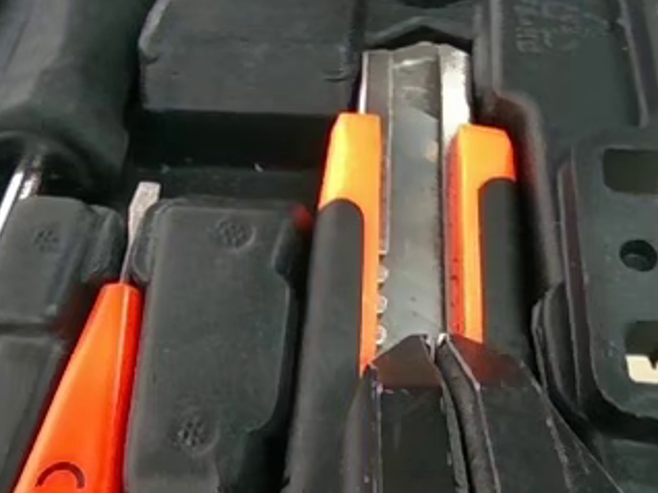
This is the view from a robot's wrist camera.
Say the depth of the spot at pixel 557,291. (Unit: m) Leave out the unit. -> 0.108
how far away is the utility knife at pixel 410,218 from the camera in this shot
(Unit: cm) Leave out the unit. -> 12.5
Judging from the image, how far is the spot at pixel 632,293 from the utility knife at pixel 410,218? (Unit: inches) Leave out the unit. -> 1.4
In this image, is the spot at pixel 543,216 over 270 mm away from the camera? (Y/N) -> N
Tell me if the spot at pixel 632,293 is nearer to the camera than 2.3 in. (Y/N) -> N
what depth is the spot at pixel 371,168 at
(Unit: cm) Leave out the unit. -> 12.6
